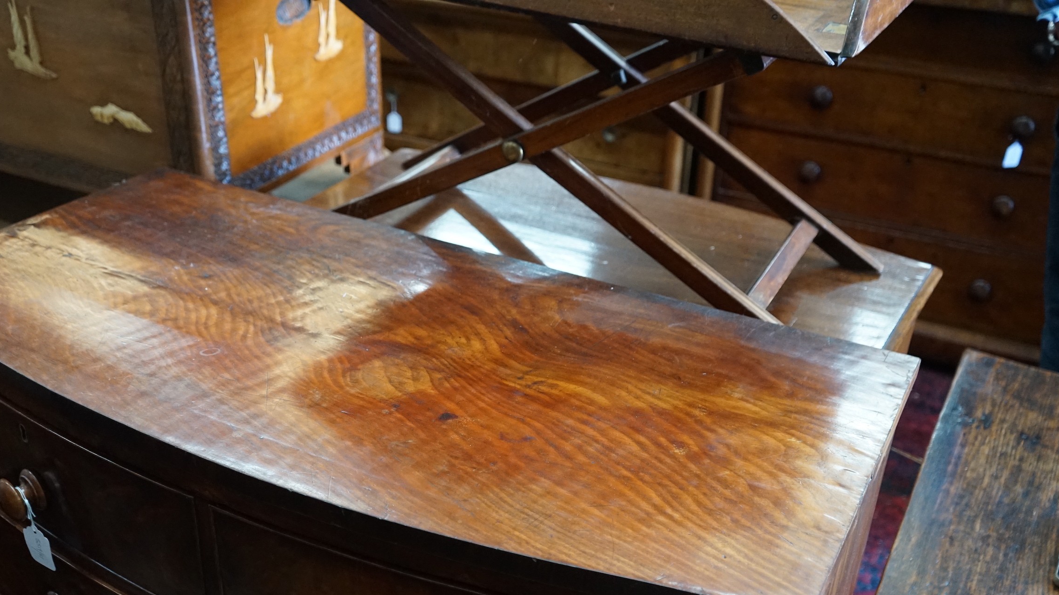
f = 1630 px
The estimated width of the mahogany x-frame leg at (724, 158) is four centimetres.
